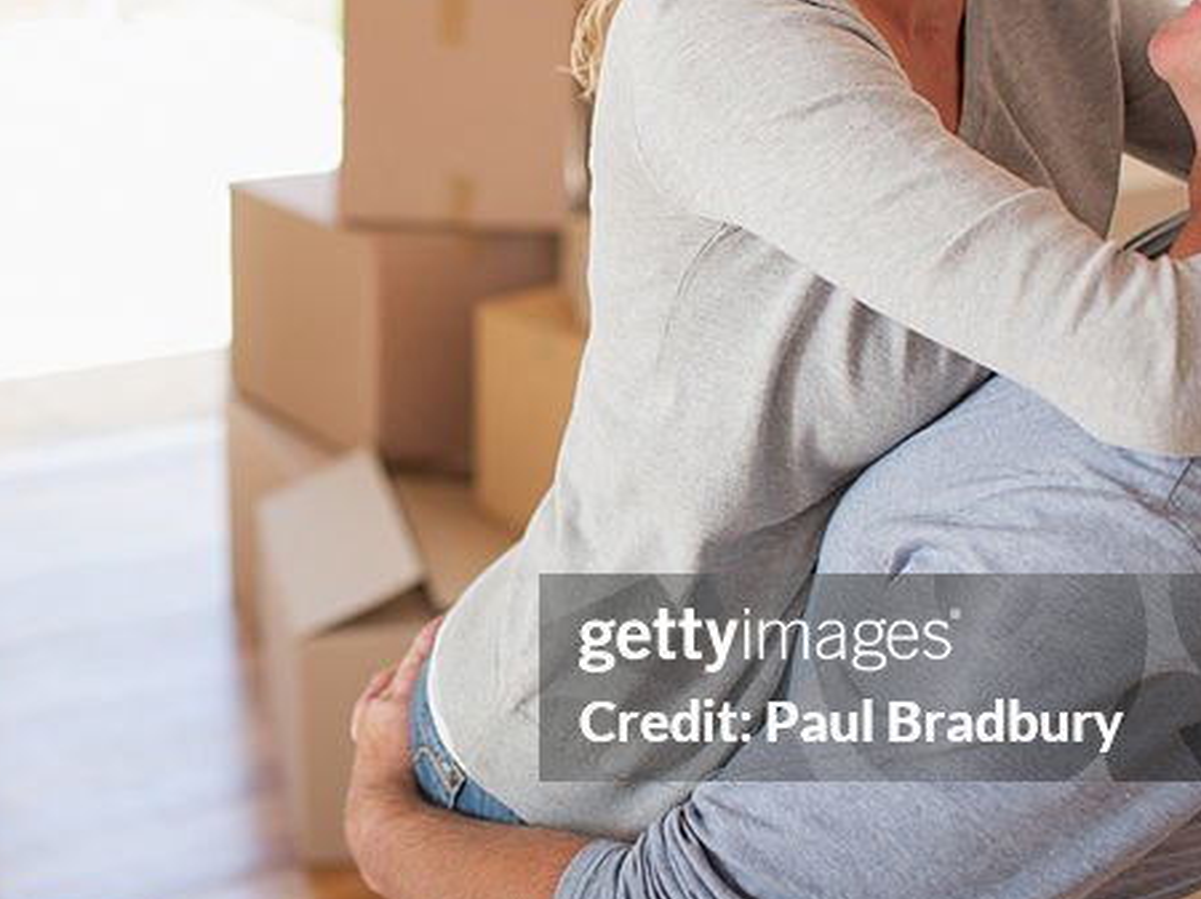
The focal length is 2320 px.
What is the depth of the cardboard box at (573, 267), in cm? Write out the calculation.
Edge pixels: (576, 209), (576, 326)
Real size ~ 14.5 cm
Size in pixels = 326 - 209 = 117 px
Distance = focal length * real size / size in pixels = 2320 * 14.5 / 117 = 287.5 cm
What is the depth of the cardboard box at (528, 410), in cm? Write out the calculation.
Edge pixels: (529, 292), (523, 527)
Real size ~ 29.5 cm
Size in pixels = sqrt((529 - 523)**2 + (527 - 292)**2) = 235 px
Distance = focal length * real size / size in pixels = 2320 * 29.5 / 235 = 291.2 cm
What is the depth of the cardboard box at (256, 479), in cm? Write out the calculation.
Edge pixels: (321, 442), (237, 628)
Real size ~ 30.4 cm
Size in pixels = sqrt((321 - 237)**2 + (628 - 442)**2) = 204 px
Distance = focal length * real size / size in pixels = 2320 * 30.4 / 204 = 345.7 cm
